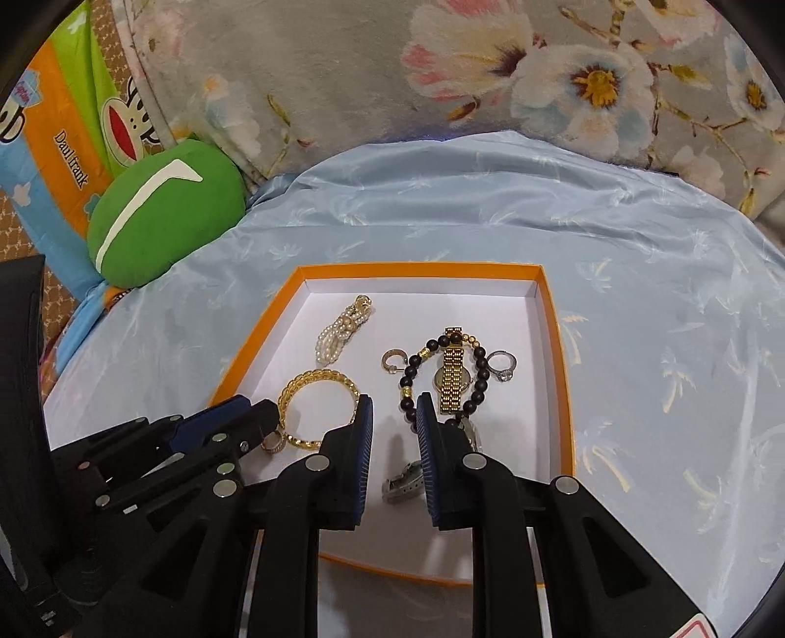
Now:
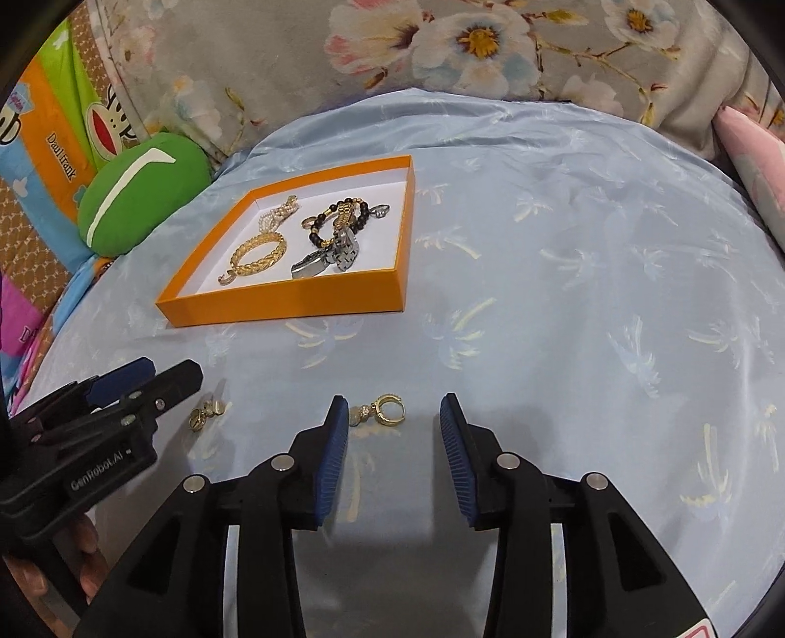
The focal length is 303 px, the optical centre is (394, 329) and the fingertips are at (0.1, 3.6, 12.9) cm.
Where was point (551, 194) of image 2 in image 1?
[693, 353]
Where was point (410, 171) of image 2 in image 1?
[542, 293]
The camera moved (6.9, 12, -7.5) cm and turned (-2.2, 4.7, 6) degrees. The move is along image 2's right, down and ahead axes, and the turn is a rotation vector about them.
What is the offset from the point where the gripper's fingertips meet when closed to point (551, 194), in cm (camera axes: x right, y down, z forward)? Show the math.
In image 1: (693, 353)
Lens distortion: too large to triangulate
Estimated depth: about 24.2 cm
Right of the camera: about 15.1 cm
Down from the camera: about -13.0 cm
From the fingertips = (right, down, depth) - fingertips = (15.1, -13.0, 24.2) - (0.1, 3.6, 12.9) = (15.0, -16.6, 11.3) cm
If I closed now, would that point be between the fingertips? no
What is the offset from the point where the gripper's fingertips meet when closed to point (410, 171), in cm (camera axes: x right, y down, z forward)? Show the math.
In image 1: (542, 293)
Lens distortion: too large to triangulate
Estimated depth: about 26.8 cm
Right of the camera: about 1.6 cm
Down from the camera: about -15.6 cm
From the fingertips = (right, down, depth) - fingertips = (1.6, -15.6, 26.8) - (0.1, 3.6, 12.9) = (1.5, -19.2, 13.9) cm
If I closed now, would that point be between the fingertips? no
